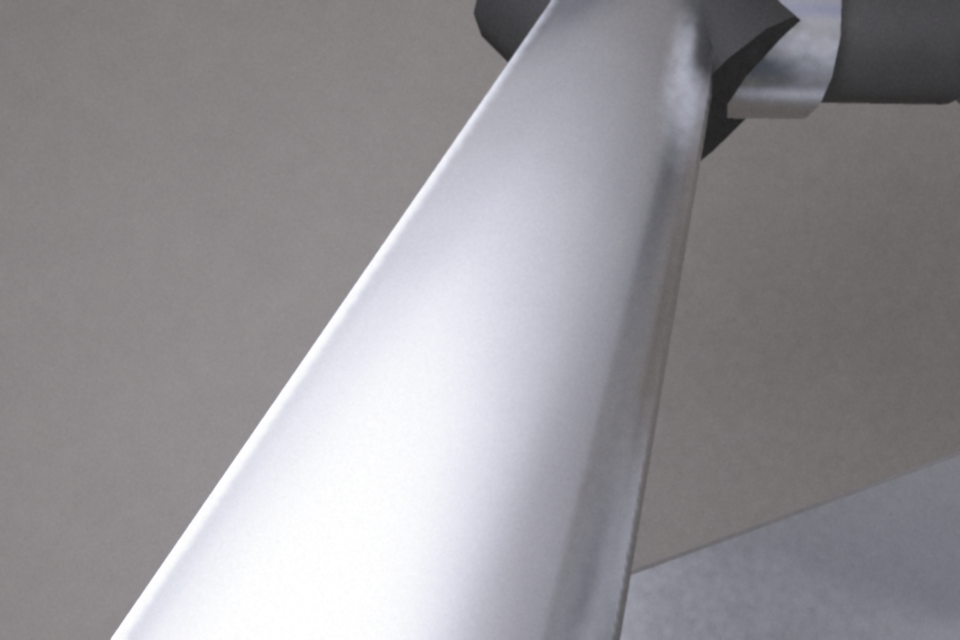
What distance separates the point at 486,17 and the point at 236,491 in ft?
0.99

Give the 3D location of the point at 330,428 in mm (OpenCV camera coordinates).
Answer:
(-21, 15, 146)

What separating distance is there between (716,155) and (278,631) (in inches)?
45.97

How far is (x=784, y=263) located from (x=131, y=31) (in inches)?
32.85

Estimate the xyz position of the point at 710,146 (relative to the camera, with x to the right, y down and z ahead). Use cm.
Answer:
(9.7, -7.3, 43.1)

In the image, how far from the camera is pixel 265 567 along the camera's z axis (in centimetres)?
12.3

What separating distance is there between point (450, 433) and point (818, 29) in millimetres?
297

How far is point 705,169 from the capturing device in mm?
1211

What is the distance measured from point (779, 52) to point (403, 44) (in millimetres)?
938

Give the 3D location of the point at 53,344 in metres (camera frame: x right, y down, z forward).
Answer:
(-0.467, 0.027, 1.126)

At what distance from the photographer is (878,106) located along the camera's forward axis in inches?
48.95

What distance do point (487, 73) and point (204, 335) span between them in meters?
0.46

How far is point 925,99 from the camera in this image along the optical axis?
0.41 meters

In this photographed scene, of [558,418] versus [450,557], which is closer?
[450,557]

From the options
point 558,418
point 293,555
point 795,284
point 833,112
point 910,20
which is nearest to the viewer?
point 293,555

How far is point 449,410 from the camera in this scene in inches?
5.84

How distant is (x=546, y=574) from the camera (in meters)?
0.13

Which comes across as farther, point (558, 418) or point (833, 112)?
point (833, 112)

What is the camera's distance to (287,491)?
136 mm

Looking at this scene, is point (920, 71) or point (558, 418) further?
point (920, 71)

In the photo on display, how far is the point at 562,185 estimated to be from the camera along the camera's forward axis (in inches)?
8.39

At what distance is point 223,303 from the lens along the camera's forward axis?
3.757ft

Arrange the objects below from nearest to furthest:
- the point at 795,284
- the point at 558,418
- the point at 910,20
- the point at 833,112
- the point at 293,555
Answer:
the point at 293,555 < the point at 558,418 < the point at 910,20 < the point at 795,284 < the point at 833,112
